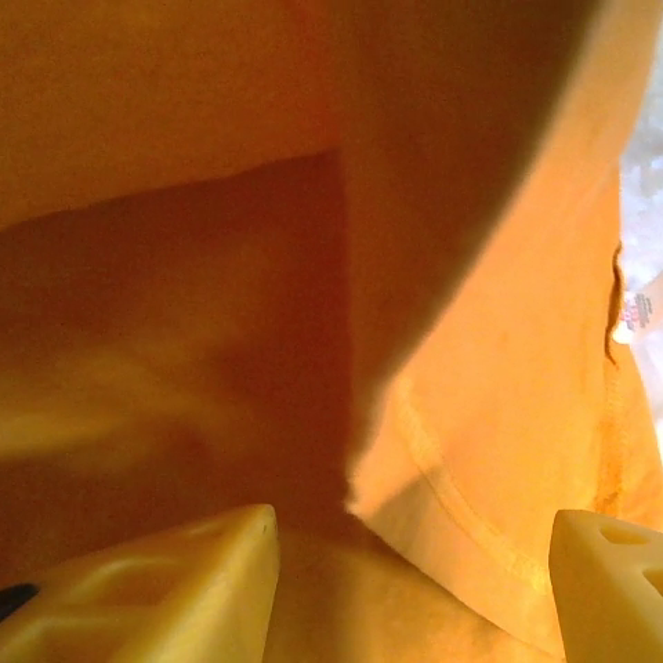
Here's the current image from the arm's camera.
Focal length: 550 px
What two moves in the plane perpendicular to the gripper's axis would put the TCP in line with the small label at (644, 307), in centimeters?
10.1 centimeters to the right, 2.1 centimeters down

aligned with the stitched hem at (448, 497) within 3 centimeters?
nope

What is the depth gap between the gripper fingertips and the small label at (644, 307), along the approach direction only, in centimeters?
approx. 15.1 centimeters

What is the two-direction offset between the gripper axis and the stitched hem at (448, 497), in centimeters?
1.0 centimeters to the right, 4.3 centimeters down

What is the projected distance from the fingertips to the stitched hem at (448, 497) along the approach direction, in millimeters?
approx. 55 millimeters

